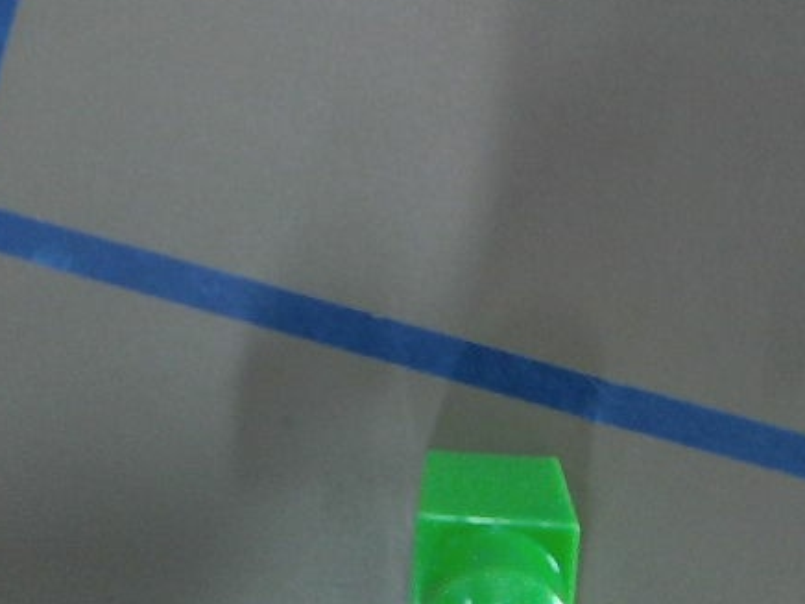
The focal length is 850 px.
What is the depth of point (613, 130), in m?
0.198
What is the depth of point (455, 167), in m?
0.198
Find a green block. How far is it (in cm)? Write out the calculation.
Location: (497, 531)
Endpoints: (416, 535), (578, 545)
Apparent size = sqrt((578 - 416)^2 + (545 - 535)^2) = 162 px
Real size: about 3.1 cm
Distance = focal length * real size / apparent size = 850 * 3.1 / 162 = 16.3 cm
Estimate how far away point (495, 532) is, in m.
0.163
